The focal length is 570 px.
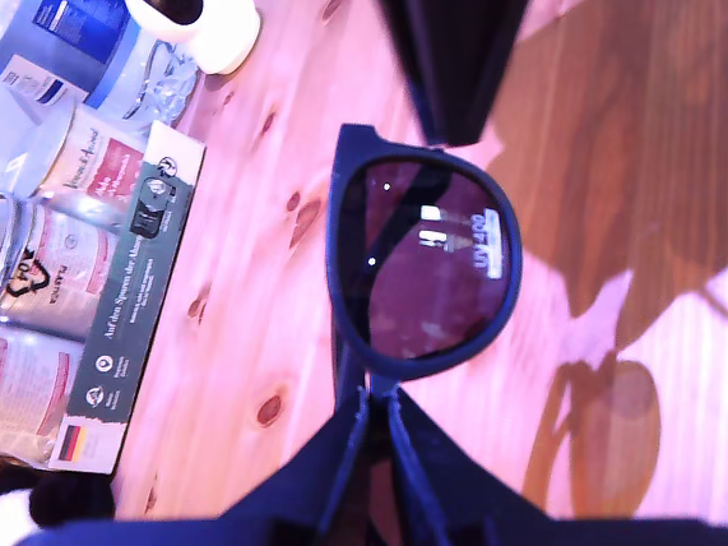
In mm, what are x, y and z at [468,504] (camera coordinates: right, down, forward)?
(15, 33, 81)

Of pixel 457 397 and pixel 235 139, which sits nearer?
pixel 457 397

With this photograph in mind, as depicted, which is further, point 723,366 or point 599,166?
point 599,166

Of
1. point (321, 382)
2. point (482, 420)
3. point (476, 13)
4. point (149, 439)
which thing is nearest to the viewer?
point (476, 13)

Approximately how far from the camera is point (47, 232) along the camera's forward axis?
45.6cm

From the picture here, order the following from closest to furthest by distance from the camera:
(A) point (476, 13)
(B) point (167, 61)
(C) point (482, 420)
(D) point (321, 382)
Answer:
(A) point (476, 13), (C) point (482, 420), (D) point (321, 382), (B) point (167, 61)

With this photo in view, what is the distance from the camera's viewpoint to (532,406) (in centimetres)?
23.7

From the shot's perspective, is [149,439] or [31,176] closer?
[149,439]

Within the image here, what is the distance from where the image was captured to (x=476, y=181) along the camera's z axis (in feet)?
0.485

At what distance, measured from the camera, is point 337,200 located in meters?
0.138

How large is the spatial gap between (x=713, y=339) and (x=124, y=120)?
0.491 m

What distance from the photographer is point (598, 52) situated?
0.275 meters

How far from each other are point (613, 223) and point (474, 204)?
120 mm

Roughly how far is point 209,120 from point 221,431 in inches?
13.00

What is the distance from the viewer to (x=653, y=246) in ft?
0.740

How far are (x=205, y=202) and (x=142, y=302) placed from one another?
10.5cm

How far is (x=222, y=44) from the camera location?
1.813 ft

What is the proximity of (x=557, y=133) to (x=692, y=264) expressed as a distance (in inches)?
3.67

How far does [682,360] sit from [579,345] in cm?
3.8

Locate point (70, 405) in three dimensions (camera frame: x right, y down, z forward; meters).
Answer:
(-0.228, 0.103, 0.448)

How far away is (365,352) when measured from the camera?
0.131m

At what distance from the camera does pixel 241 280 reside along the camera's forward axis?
17.07 inches

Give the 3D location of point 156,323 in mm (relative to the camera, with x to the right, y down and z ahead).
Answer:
(-183, 44, 506)
